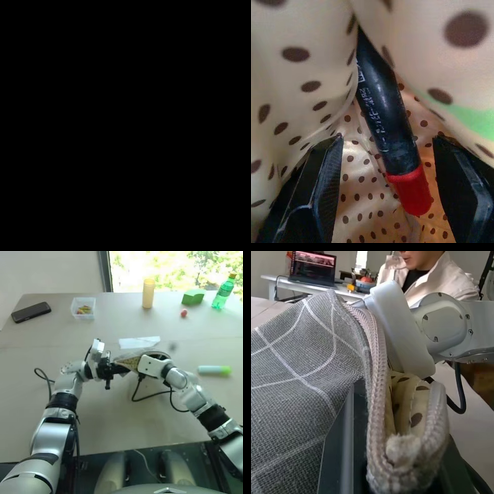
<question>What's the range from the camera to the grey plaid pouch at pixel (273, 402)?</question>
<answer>96 millimetres</answer>
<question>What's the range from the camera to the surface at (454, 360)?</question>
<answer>216 millimetres</answer>
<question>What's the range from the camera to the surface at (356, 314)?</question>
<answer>128 millimetres</answer>
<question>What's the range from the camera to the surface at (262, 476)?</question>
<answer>77 millimetres</answer>
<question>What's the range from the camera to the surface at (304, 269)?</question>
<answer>1421 millimetres</answer>
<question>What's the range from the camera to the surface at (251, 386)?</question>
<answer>103 millimetres</answer>
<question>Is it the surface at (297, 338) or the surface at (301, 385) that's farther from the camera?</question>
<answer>The surface at (297, 338)</answer>
